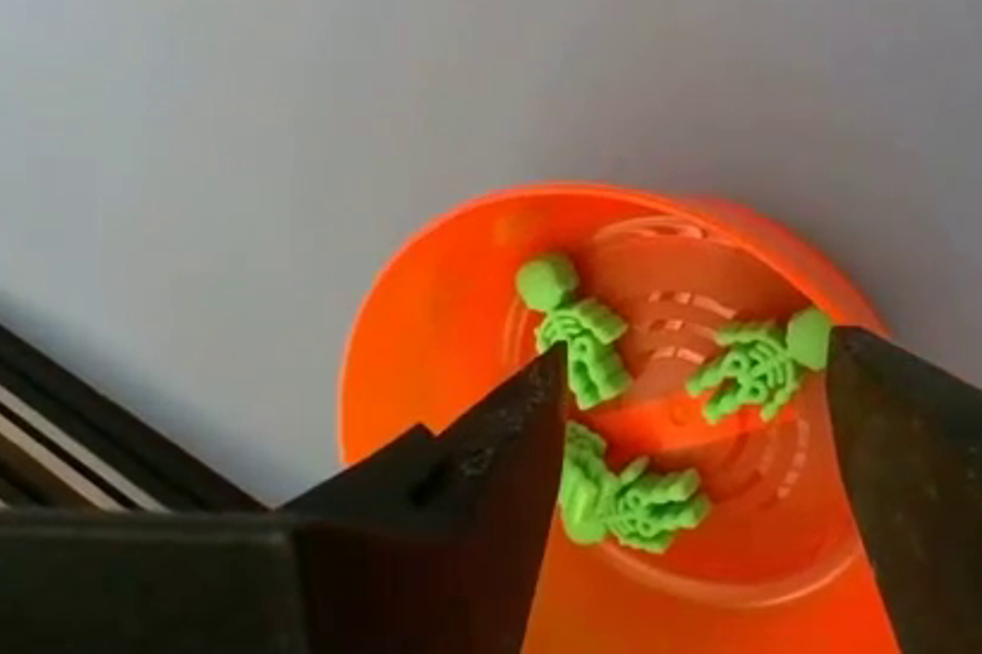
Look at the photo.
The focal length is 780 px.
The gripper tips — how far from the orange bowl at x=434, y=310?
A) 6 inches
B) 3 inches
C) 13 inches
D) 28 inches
B) 3 inches
